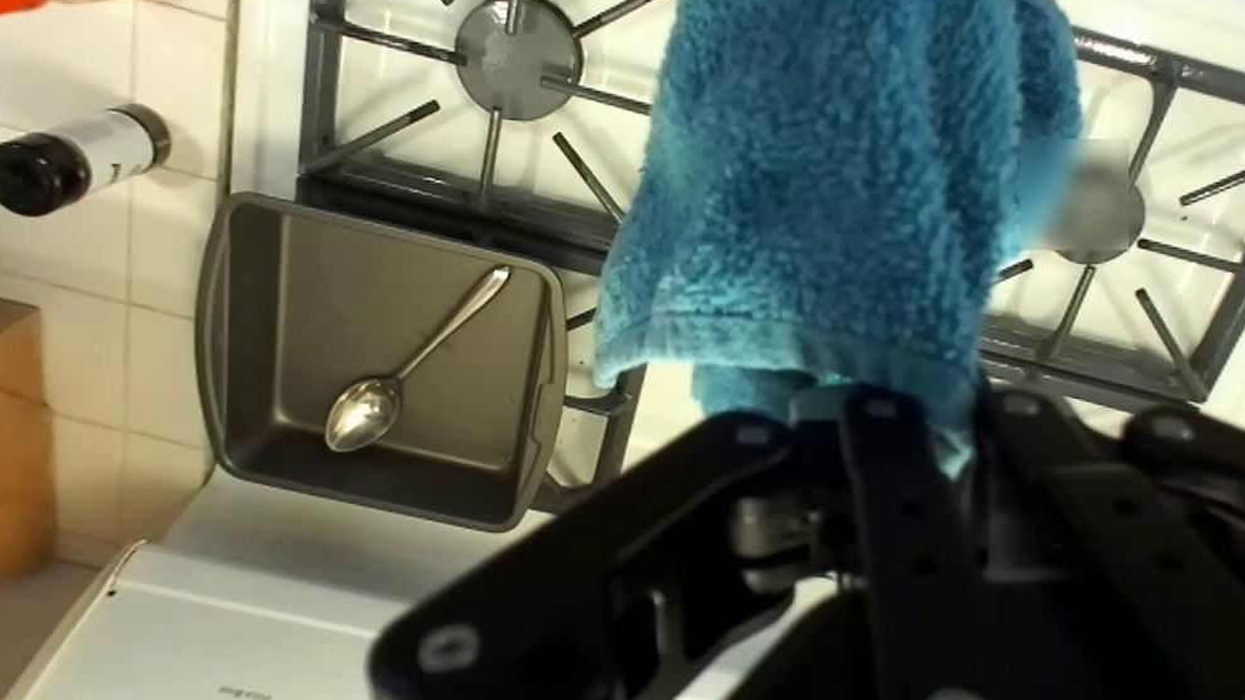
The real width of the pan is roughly 24.3 cm.
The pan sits 67.3 cm from the camera.
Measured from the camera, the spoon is 65.8 cm away.
